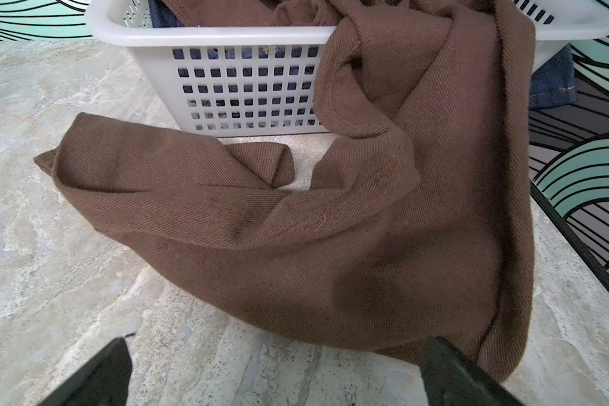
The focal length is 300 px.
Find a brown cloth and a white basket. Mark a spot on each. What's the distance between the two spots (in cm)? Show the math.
Brown cloth: pixel (410, 101), depth ≈ 18.7 cm
White basket: pixel (232, 79), depth ≈ 20.2 cm
Difference across the image ≈ 11.5 cm
Depth difference = 20.2 − 18.7 = 1.5 cm
Distance = √(difference across the image² + depth difference²) = √(11.5² + 1.5²) = 11.6 cm
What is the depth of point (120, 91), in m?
0.313
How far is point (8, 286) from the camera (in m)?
0.182
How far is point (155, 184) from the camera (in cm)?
19.6
